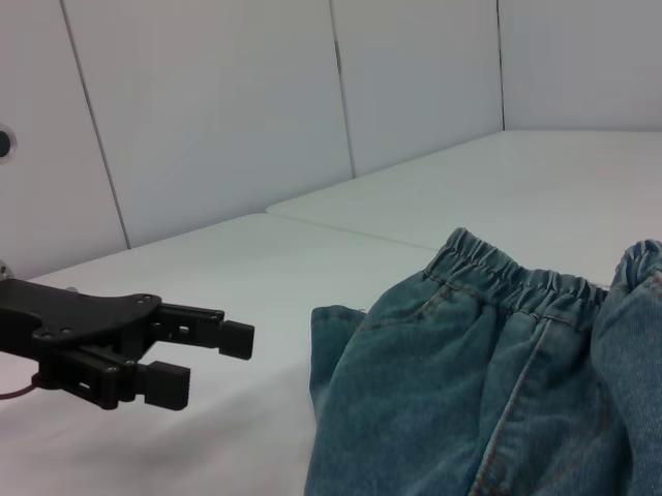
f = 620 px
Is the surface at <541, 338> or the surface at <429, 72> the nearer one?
the surface at <541, 338>

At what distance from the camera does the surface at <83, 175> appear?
80.9cm

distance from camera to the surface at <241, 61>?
90.3cm

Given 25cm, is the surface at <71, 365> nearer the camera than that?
no

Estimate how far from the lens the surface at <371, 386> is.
35.2cm

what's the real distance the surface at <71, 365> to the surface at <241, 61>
66.1cm

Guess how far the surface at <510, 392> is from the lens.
31.2cm

